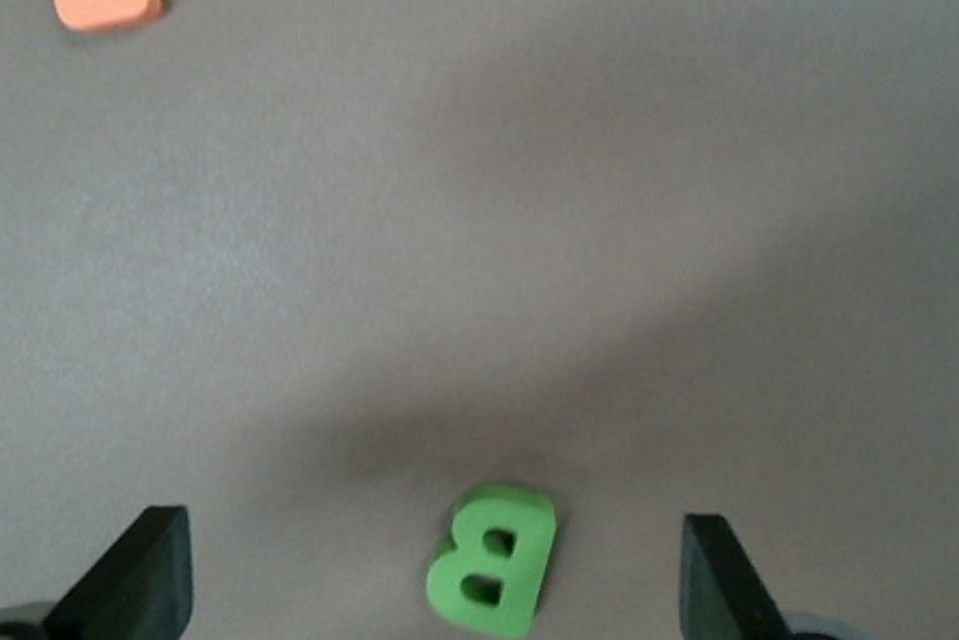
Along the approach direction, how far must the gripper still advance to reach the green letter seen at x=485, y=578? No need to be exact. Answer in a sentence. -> For the fingertips to be even with the green letter seen at x=485, y=578, the arm must advance 1 inch.
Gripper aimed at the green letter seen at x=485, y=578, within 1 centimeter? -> no
